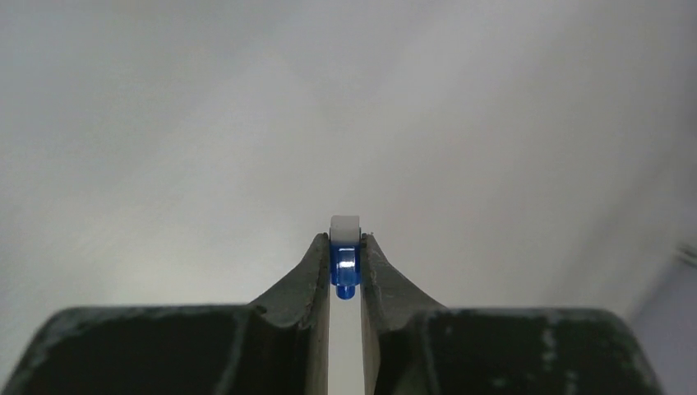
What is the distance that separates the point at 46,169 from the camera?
0.585ft

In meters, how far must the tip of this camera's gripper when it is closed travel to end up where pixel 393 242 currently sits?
0.171

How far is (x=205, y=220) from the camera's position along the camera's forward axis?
0.227 metres

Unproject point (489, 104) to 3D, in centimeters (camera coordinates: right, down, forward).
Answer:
(12.1, -8.3, 30.7)

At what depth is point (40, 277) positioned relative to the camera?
19.5cm

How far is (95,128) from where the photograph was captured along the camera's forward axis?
0.182m

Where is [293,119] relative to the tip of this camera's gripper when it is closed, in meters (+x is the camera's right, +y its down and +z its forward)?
(-0.035, -0.069, 0.081)

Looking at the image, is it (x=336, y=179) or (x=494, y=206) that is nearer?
(x=336, y=179)

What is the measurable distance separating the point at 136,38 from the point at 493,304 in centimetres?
44.1

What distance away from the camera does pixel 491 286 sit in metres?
0.417

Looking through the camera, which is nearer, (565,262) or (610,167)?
(610,167)

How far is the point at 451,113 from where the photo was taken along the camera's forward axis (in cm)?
29.0

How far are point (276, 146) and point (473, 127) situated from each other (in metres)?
0.177

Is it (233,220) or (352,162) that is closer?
(233,220)

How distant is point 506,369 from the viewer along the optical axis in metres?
0.031

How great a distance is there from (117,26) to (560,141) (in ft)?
1.305

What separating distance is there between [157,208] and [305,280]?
156 millimetres

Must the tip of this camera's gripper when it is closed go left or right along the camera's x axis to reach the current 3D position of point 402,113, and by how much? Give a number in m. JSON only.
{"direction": "right", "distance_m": 0.041}

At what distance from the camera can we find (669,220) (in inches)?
24.32

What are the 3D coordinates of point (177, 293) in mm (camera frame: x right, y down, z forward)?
(-116, 64, 237)

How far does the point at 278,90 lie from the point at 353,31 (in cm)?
6.3

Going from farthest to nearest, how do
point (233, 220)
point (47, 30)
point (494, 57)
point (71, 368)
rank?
point (494, 57), point (233, 220), point (47, 30), point (71, 368)

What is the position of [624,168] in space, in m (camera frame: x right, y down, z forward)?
(0.365, -0.041, 0.466)

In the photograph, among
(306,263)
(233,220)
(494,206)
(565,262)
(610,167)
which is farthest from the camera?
(565,262)

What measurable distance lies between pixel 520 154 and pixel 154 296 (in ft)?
1.119

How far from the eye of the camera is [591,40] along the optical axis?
1.117 feet

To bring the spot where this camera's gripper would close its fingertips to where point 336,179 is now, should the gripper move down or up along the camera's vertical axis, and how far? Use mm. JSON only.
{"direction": "up", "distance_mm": 32}
